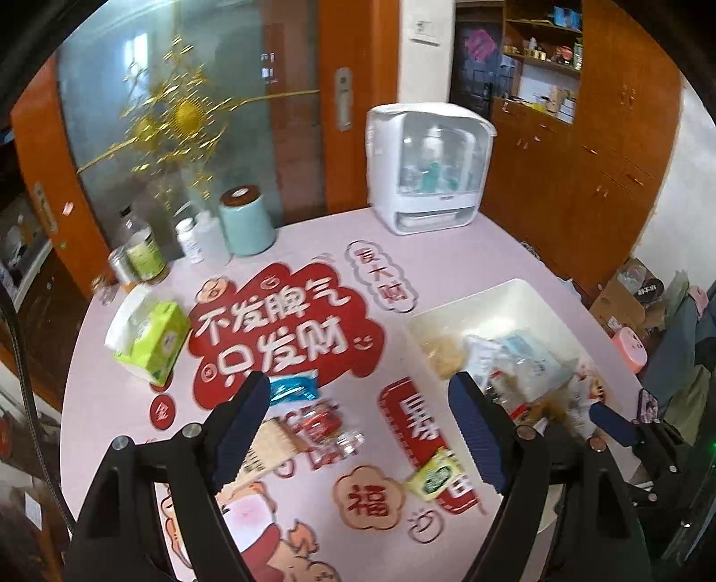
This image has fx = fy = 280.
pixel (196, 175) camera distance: 501 mm.
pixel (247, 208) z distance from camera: 500 mm.
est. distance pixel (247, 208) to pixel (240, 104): 249 mm.
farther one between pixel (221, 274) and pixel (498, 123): Pixel (498, 123).
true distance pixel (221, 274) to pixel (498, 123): 2196 mm.
